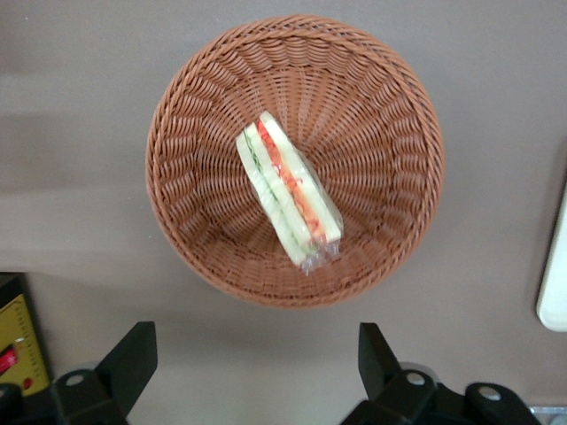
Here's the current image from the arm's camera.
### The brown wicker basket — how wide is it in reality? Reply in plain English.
It measures about 291 millimeters.

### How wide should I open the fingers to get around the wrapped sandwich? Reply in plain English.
The wrapped sandwich: about 56 millimeters.

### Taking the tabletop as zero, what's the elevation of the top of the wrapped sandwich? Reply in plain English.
It reaches 128 millimeters.

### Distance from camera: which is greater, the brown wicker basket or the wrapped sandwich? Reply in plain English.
The brown wicker basket is the farther one.

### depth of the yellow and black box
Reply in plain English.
That's 438 millimeters.

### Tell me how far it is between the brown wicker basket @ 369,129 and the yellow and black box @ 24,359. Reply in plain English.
Just about 510 millimeters.

